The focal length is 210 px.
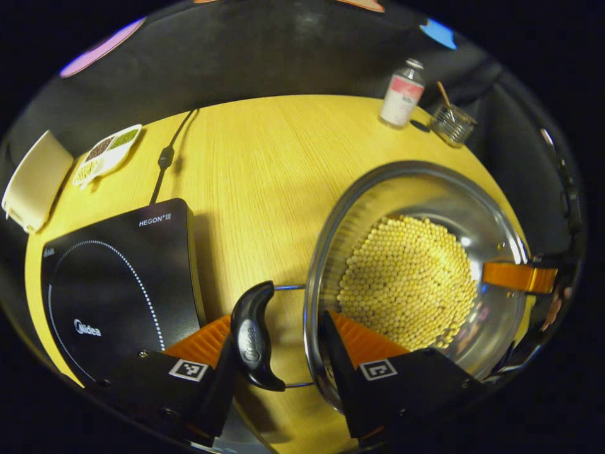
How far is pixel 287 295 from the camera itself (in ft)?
0.527

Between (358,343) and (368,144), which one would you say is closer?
(358,343)

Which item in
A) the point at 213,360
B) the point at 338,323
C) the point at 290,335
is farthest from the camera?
the point at 290,335

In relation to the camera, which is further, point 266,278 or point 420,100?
point 420,100

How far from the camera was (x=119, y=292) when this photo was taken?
0.098m

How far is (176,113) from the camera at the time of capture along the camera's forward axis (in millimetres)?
296

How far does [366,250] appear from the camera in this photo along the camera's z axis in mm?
175

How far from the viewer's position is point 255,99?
1.075 ft

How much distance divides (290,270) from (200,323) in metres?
0.092

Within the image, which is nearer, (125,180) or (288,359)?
(288,359)

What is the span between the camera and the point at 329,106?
328 mm

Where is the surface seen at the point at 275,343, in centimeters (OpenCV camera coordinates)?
(-2.0, 10.9, 14.0)

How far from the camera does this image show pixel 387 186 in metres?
0.148

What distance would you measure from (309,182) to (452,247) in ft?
0.601

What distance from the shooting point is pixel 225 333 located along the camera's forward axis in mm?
99

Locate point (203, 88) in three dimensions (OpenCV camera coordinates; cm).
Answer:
(-18.4, -31.3, 27.1)

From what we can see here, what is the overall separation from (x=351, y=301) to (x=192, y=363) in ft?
0.429

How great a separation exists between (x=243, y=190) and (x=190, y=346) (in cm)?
17.9

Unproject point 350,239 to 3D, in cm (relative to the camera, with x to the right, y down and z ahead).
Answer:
(4.0, 1.2, 16.5)

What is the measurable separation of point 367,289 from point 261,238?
0.110m

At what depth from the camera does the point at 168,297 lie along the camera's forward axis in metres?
0.107

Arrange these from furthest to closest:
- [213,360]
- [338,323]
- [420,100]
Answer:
1. [420,100]
2. [338,323]
3. [213,360]

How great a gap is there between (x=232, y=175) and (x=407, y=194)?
0.620 ft
